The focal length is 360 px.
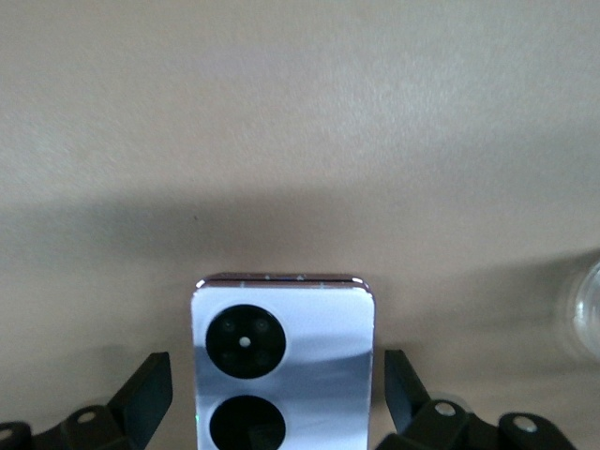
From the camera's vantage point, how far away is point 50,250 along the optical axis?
154mm

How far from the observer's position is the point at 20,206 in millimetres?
151

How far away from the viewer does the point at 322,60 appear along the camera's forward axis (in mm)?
143

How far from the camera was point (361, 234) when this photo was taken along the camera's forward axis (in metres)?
0.154

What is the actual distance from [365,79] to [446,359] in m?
0.127

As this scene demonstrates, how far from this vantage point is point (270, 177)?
0.492 feet

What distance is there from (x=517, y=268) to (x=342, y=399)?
0.310ft

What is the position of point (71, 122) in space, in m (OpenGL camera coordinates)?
(-0.093, 0.042, -0.145)

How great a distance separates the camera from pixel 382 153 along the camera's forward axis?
14.9 cm

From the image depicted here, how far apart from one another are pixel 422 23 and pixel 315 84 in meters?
0.048

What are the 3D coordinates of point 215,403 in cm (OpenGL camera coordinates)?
(-3.6, -7.4, -15.0)

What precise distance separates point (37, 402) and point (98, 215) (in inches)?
3.72

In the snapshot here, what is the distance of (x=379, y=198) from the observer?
152 mm

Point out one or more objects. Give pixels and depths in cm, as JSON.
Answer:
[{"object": "phone", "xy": [282, 314], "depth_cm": 14.5}]

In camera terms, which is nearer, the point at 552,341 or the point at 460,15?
the point at 460,15

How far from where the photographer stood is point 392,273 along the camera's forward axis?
0.515 ft
